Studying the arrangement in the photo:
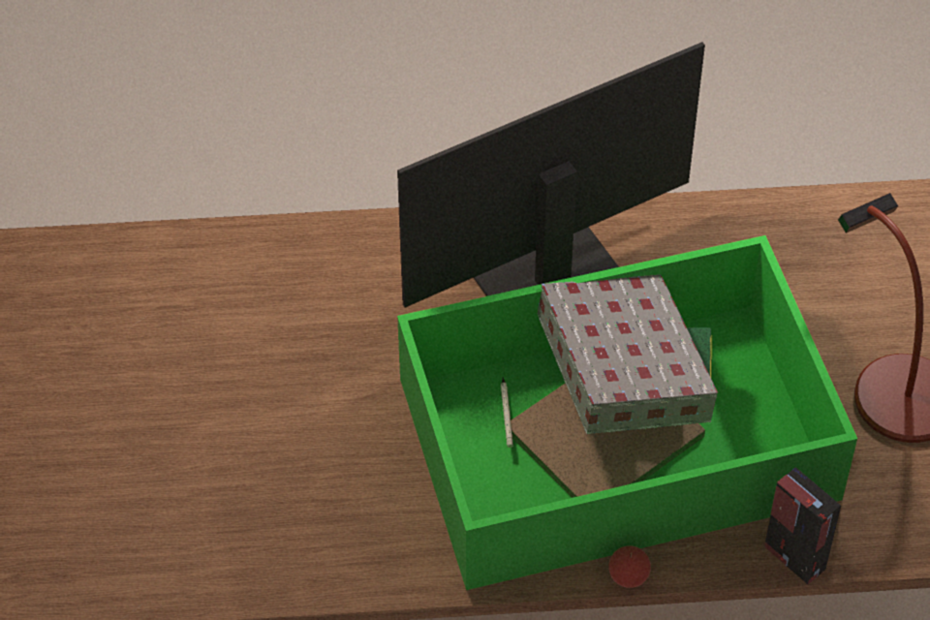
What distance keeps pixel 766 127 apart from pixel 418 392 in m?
1.61

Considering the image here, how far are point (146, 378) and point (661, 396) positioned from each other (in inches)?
33.43

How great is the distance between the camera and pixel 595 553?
3425 millimetres

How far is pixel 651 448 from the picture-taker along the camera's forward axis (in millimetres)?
3532

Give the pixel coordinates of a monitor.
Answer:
(547, 183)

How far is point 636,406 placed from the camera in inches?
131.86

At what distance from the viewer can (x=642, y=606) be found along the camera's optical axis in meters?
4.11

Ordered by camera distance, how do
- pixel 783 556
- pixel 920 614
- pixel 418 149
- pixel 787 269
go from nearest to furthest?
pixel 783 556 < pixel 787 269 < pixel 920 614 < pixel 418 149

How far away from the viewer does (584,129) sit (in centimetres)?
351.0

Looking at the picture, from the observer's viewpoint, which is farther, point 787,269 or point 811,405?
point 787,269

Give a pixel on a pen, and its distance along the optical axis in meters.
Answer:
(507, 414), 3.563 meters

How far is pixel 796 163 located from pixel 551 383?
1.31 meters

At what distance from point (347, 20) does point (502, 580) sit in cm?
191.5

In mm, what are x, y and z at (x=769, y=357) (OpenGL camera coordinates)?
(490, -77, -3661)

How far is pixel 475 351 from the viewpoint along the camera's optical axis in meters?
3.61

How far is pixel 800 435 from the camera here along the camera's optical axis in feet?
11.71

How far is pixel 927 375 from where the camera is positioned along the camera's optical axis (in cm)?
362.1

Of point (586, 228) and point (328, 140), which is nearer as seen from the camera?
point (586, 228)

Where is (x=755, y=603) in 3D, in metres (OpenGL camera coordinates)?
(0.524, -0.529, -4.113)
